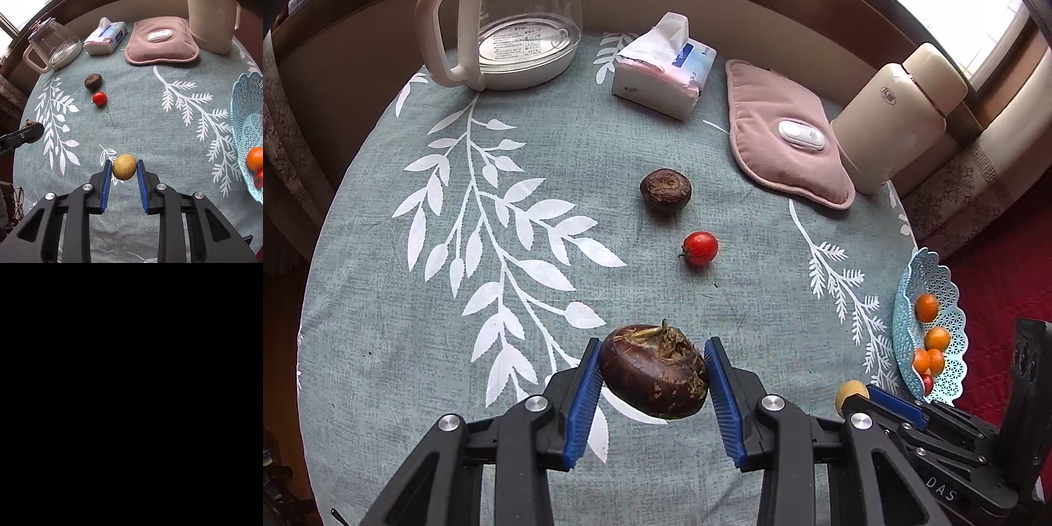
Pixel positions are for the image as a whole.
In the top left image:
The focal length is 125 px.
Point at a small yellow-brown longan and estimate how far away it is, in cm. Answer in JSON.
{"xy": [124, 166], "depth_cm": 11.7}
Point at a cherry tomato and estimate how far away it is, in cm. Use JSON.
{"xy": [100, 98], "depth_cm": 23.4}
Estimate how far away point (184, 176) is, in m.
0.159
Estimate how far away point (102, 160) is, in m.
0.211
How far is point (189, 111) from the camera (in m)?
0.182
